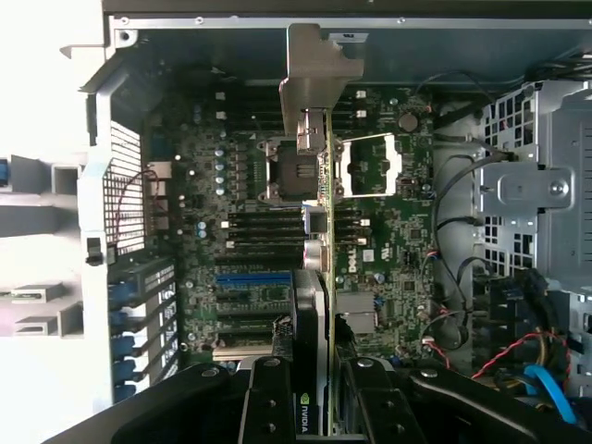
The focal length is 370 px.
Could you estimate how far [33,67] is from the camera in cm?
40.2

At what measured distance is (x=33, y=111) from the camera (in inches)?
15.90

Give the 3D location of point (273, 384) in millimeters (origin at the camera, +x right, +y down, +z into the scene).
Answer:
(-6, 41, 93)

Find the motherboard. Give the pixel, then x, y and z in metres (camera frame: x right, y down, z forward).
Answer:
[232, 185], at (-0.067, -0.044, 0.393)

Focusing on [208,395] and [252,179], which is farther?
[252,179]

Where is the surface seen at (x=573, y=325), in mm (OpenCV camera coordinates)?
(256, 91, 332)

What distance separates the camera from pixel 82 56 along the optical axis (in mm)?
243

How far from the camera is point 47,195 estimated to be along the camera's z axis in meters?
0.404

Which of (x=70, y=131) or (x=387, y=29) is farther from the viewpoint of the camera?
(x=70, y=131)

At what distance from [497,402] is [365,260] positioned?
321 millimetres

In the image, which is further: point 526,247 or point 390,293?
point 390,293

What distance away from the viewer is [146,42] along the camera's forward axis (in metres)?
0.275

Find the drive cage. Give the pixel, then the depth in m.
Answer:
(536, 185), 0.327 m

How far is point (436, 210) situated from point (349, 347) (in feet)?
1.009

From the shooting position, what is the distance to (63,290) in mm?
407

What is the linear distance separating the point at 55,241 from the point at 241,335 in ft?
0.768

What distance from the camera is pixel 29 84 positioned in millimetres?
403

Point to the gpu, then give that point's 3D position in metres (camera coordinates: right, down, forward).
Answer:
(321, 278), at (0.011, 0.022, 0.150)

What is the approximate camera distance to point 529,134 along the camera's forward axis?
1.106 feet

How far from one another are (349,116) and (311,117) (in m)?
0.266
